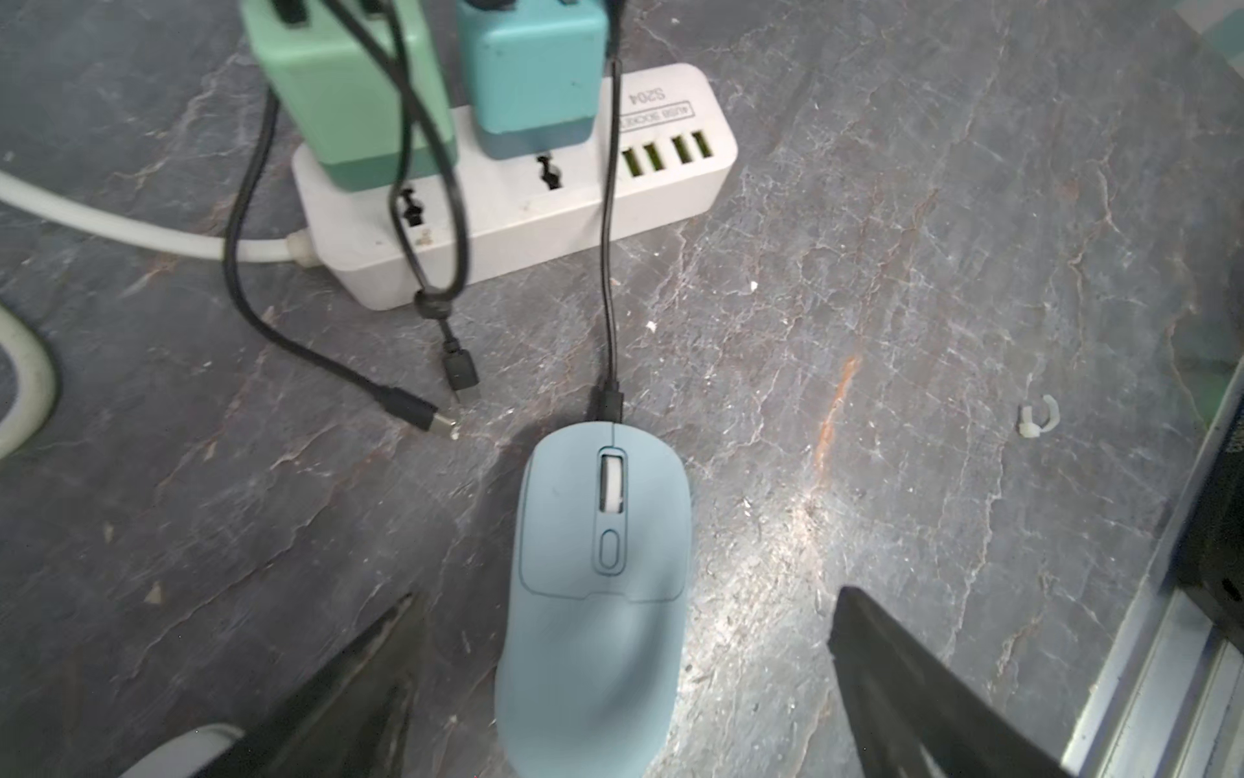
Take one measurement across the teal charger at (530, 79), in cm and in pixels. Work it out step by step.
True size ≈ 4.1 cm
Edges: (463, 79), (602, 79)
Size in the image = 602 - 463 = 139 px
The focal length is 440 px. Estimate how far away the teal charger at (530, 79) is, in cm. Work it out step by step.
Distance from the camera = focal length · true size / size in the image = 440 · 4.1 / 139 = 13.0 cm
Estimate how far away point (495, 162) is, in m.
0.154
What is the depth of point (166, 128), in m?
0.165
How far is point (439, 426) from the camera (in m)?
0.155
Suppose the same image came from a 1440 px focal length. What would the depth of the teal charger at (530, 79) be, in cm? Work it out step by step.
Distance from the camera = focal length · true size / size in the image = 1440 · 4.1 / 139 = 42.5 cm
